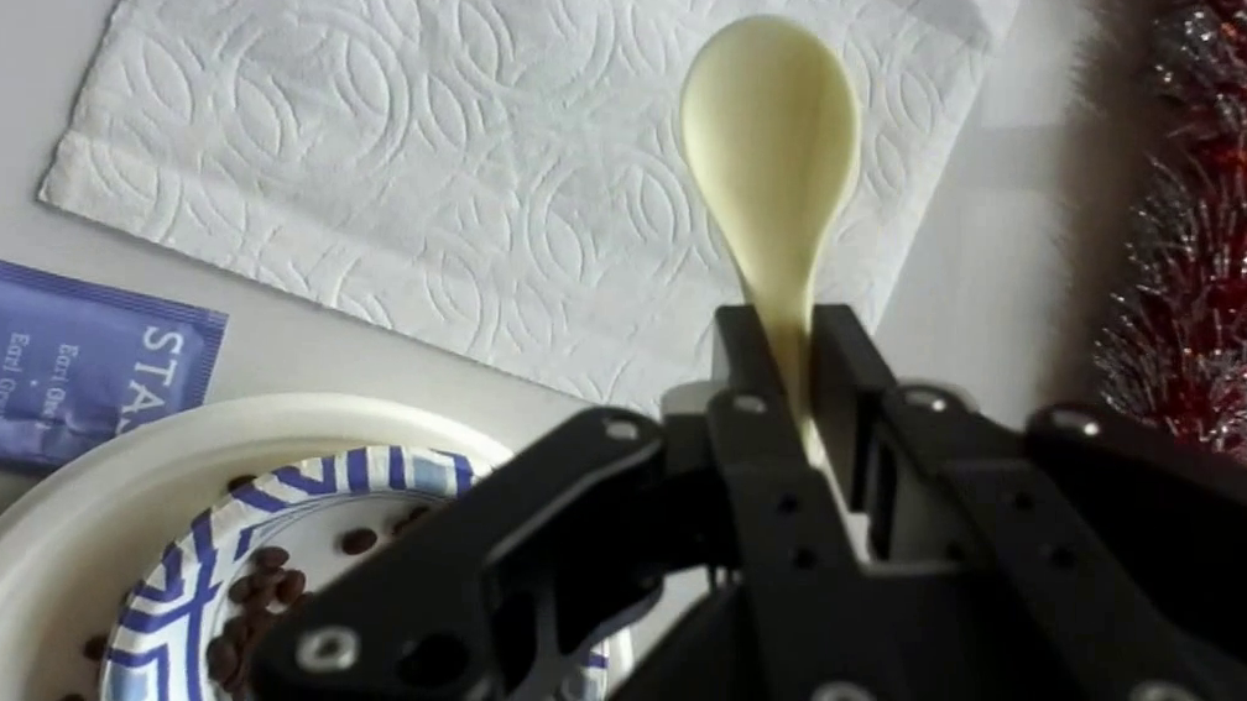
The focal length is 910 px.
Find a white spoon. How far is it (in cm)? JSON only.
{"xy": [771, 121], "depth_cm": 17.2}
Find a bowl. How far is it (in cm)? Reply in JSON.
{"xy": [369, 488], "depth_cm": 27.8}
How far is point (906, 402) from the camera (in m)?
0.13
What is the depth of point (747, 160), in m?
0.17
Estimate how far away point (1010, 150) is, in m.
0.36
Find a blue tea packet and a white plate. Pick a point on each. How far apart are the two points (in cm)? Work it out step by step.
Blue tea packet: pixel (67, 359), depth ~ 27.2 cm
White plate: pixel (34, 587), depth ~ 27.0 cm
Gap in the image plane ~ 6.8 cm
Depth gap = 27.2 - 27.0 = 0.2 cm
Total distance = sqrt(gap in the image plane**2 + depth gap**2) = sqrt(6.8**2 + 0.2**2) = 6.8 cm
